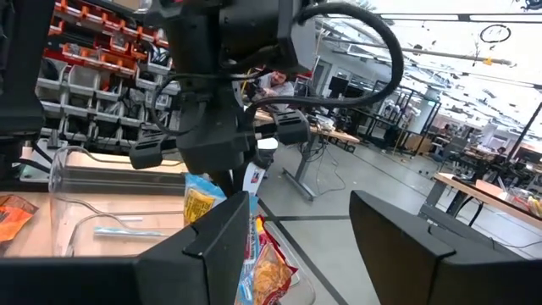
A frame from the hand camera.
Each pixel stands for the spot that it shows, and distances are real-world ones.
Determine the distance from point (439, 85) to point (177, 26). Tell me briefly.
Estimated: 5688 mm.
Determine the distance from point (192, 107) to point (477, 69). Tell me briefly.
Estimated: 5690 mm.
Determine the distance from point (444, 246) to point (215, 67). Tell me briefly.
Estimated: 225 mm.
